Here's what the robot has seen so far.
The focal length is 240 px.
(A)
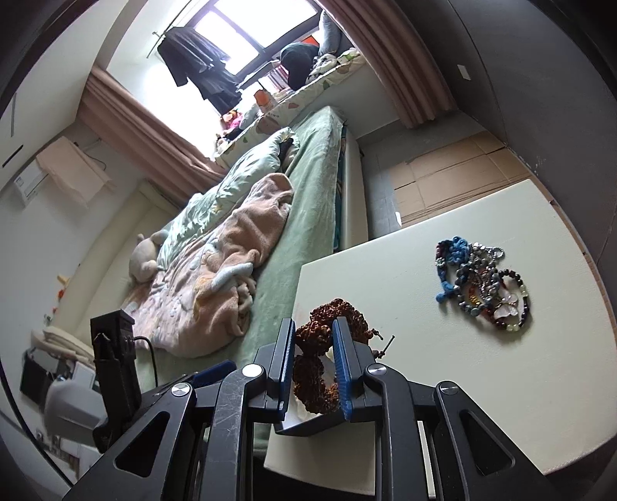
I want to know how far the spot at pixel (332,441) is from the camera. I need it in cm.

21.8 cm or so.

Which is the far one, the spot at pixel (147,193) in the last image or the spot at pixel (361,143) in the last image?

the spot at pixel (147,193) in the last image

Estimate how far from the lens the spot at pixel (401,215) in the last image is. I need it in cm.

About 101.1 cm from the camera.

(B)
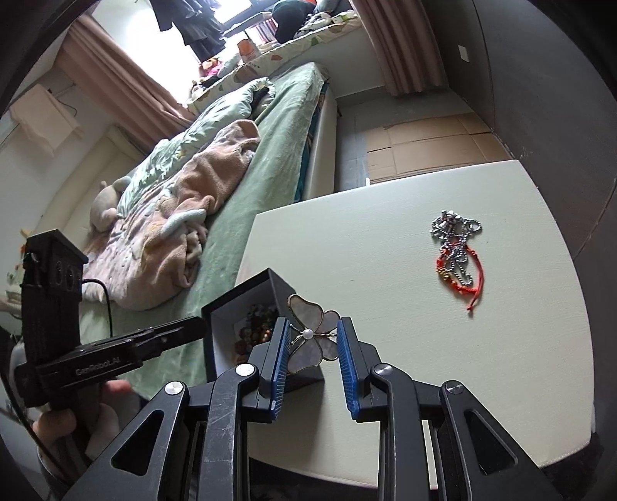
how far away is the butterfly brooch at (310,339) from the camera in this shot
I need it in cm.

Approximately 11.7 cm.

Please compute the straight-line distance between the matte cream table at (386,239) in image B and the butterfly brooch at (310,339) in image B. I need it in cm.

roughly 18.4 cm

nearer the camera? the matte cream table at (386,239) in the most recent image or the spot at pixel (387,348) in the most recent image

The spot at pixel (387,348) in the most recent image, it seems.

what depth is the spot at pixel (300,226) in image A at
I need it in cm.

About 56.9 cm from the camera.

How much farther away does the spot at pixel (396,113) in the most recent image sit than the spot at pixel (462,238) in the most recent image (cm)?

It's 94.7 cm deeper.

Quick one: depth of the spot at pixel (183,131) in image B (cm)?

Somewhere near 157.1 cm.

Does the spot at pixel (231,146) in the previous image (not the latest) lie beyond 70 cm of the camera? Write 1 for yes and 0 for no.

1

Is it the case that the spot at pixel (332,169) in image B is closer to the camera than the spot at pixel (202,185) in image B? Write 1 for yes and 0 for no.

0

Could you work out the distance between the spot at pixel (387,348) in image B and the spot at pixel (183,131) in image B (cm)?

My estimate is 216.9 cm.

